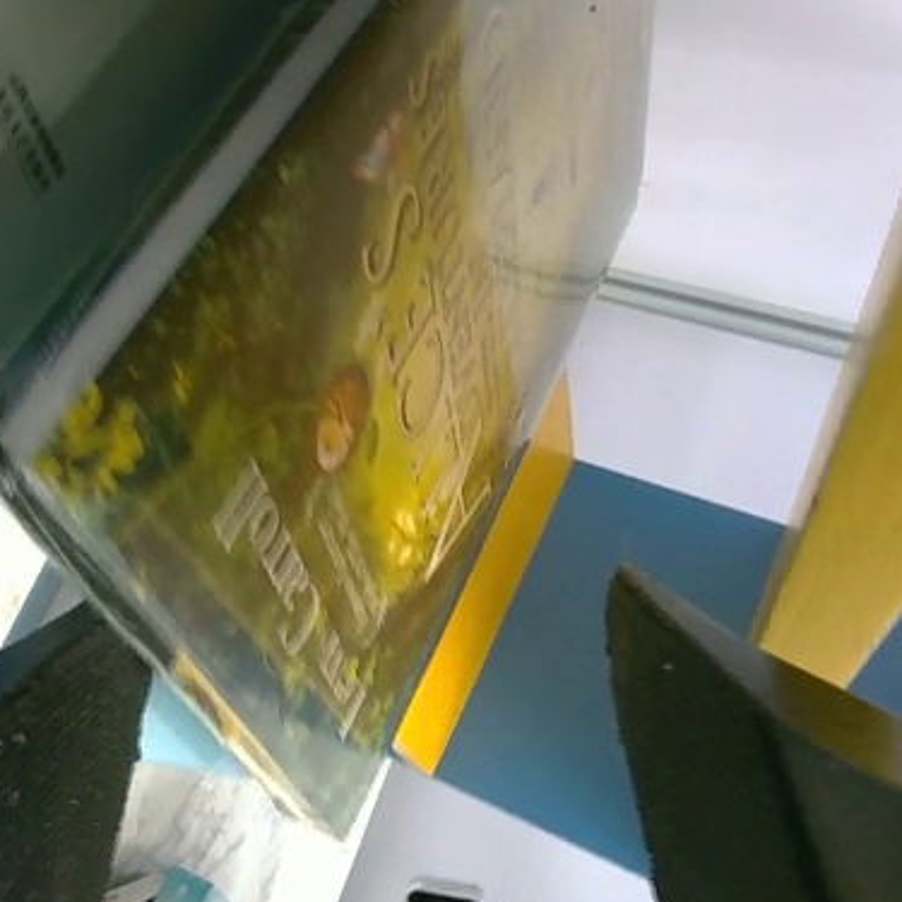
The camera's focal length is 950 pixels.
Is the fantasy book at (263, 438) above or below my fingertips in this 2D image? above
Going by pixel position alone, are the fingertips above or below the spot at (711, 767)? above
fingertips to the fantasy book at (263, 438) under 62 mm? yes
